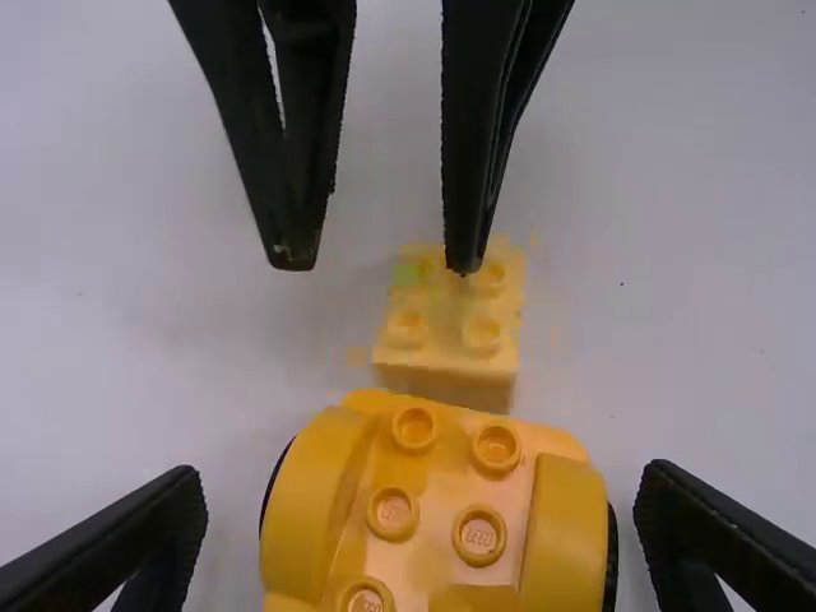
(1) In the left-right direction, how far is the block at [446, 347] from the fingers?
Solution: 0.006 m right
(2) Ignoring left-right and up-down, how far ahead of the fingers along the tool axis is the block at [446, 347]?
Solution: 0.025 m
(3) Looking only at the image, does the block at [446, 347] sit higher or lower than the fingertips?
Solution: higher
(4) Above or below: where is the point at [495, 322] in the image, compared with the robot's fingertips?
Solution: above
